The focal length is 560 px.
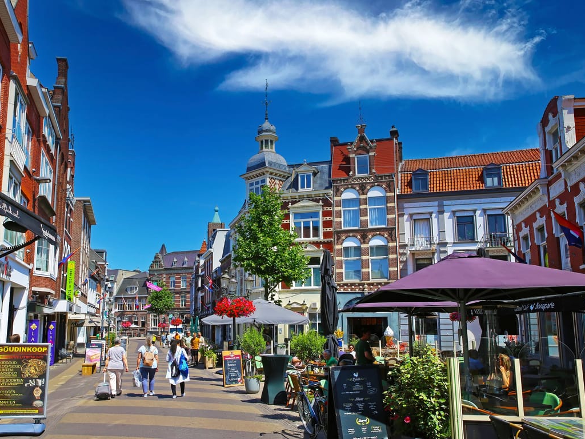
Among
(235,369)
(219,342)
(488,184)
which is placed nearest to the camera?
(235,369)

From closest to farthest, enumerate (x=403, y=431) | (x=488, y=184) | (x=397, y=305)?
(x=403, y=431), (x=397, y=305), (x=488, y=184)

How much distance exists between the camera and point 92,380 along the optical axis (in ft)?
64.3

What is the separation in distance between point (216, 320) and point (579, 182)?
15.5 m

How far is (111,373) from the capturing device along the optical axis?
546 inches

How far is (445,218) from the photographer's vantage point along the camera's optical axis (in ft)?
111

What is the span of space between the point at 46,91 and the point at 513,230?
22384 millimetres

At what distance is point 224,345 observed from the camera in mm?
31538

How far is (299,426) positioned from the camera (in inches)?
409

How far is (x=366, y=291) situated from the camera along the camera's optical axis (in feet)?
113

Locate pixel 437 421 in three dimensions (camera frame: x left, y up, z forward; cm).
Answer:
(-181, -252, 704)

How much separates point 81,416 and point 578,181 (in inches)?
623

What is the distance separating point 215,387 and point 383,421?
10015 mm

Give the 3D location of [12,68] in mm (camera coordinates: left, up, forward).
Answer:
(9528, 5129, 18606)

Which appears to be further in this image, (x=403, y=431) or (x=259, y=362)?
(x=259, y=362)

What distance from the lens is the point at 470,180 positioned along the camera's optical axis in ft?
111

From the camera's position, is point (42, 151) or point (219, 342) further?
point (219, 342)

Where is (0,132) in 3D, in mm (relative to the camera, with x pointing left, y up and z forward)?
(8726, 2585, 16294)

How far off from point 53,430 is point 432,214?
28008 mm

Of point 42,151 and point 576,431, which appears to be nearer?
point 576,431

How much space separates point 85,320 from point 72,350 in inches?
138

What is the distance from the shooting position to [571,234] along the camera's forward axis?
1708 centimetres

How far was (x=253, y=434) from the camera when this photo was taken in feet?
31.0
